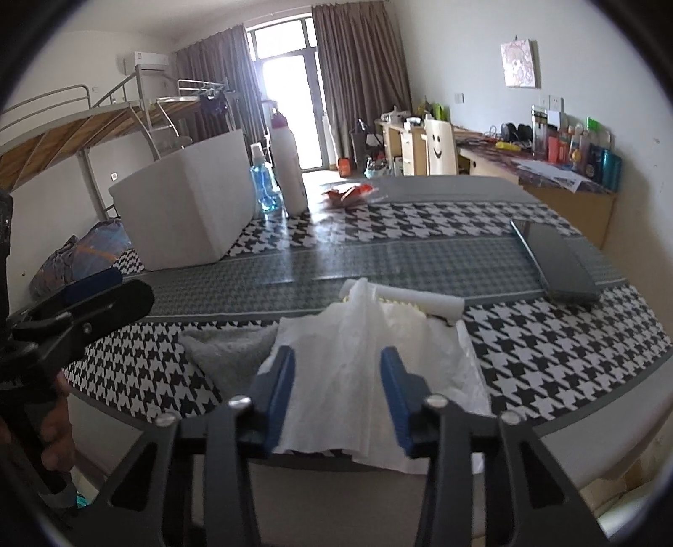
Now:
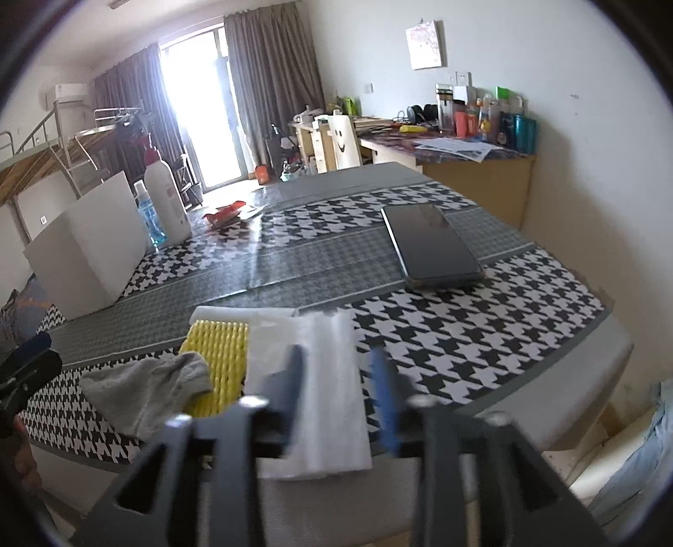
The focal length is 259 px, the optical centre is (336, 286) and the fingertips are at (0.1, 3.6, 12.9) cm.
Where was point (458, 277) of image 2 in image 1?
[583, 295]
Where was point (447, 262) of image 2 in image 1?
[575, 281]
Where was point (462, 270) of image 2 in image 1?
[585, 290]
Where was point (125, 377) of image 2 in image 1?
[253, 343]
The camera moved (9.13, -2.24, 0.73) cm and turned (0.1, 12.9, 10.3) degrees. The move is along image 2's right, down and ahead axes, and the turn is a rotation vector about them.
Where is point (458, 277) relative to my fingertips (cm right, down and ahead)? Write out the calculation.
In image 1: (583, 295)
Lens distortion: too large to triangulate
Depth ≈ 20.8 cm
Right of the camera ≈ 10.6 cm
Down from the camera ≈ -0.8 cm
Offset = (right, down, depth) - fingertips = (10.6, -0.8, 20.8) - (0.1, 3.6, 12.9) = (10.5, -4.4, 7.9) cm
Would closing now pinch that exact spot? no
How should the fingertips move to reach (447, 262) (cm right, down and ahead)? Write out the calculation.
In image 1: (575, 281)
Lens distortion: too large to triangulate
Depth ≈ 22.1 cm
Right of the camera ≈ 10.2 cm
Down from the camera ≈ -2.2 cm
Offset = (right, down, depth) - fingertips = (10.2, -2.2, 22.1) - (0.1, 3.6, 12.9) = (10.1, -5.8, 9.2) cm
Would closing now pinch that exact spot? no
